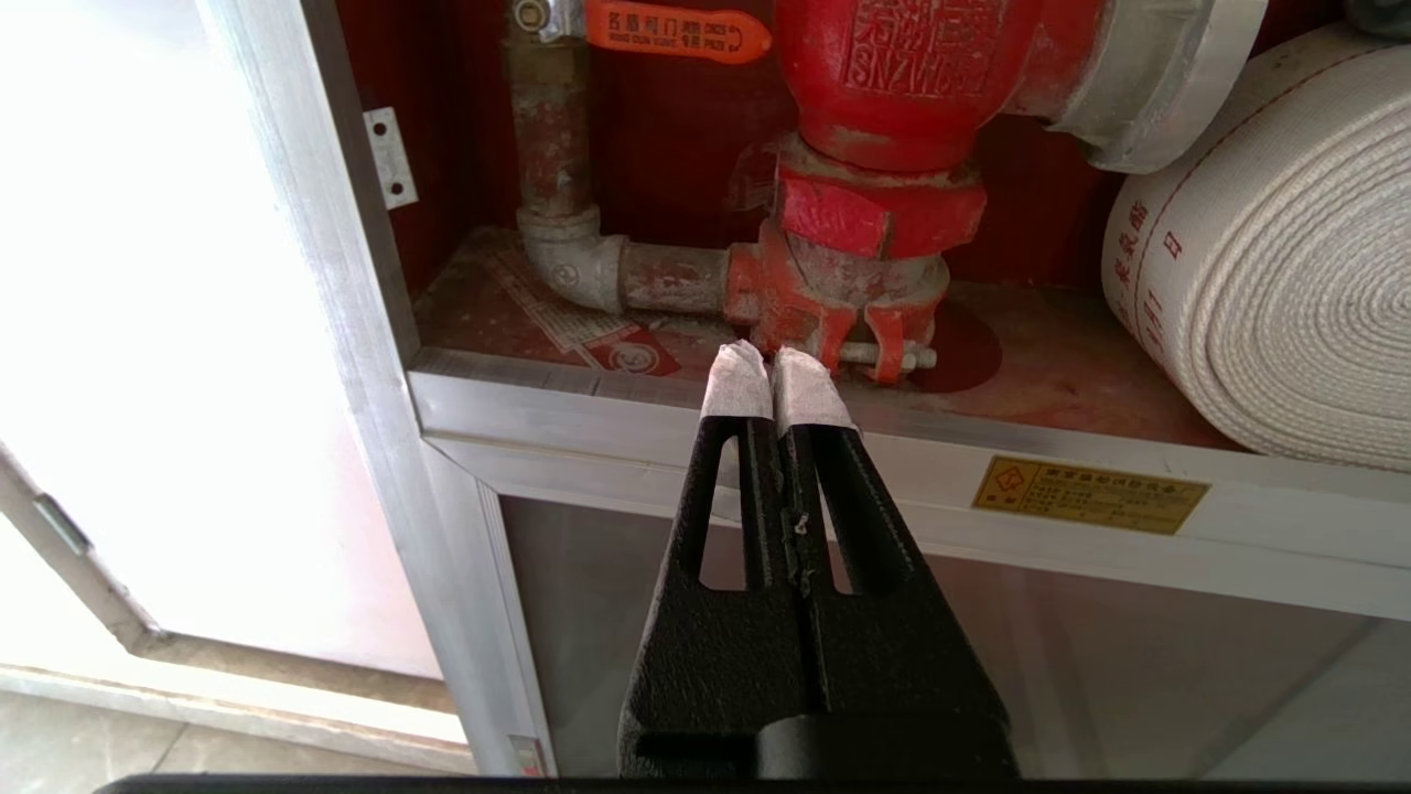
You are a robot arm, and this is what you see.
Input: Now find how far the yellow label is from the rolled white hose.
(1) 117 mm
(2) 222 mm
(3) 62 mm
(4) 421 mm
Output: (1)
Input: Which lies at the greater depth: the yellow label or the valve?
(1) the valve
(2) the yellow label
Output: (2)
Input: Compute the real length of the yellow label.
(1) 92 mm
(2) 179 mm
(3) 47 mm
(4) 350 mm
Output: (1)
